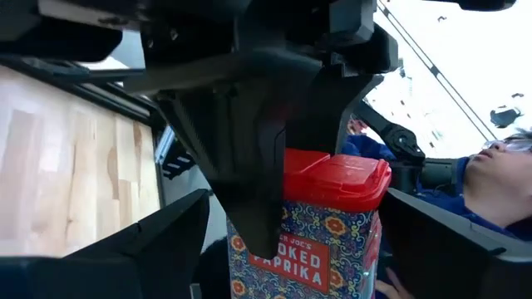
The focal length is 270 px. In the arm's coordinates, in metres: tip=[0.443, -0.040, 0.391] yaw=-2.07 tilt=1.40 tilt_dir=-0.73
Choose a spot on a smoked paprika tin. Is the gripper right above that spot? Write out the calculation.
Smoked paprika tin: at (320, 228)
Where the gripper would land: (293, 199)
Offset right in the picture ≈ 0.007 m
Offset up in the picture ≈ -0.015 m
Picture right, in the arm's axes = (cos(yaw), sin(yaw)) = (cos(-2.07), sin(-2.07)) = (-0.479, -0.878)
Picture up, in the arm's axes = (-sin(yaw), cos(yaw)) = (0.878, -0.479)
Move = offset right * picture right + offset up * picture up = 0.007 * (-0.479, -0.878) + (-0.015) * (0.878, -0.479) = (-0.017, 0.001) m
New position = tip + move = (0.443, -0.040) + (-0.017, 0.001) = (0.426, -0.039) m
Distance to move = sqrt((-0.017)^2 + 0.001^2) = 0.017 m
Lined up (within 0.02 m)? 0.017 < 0.02, so yes
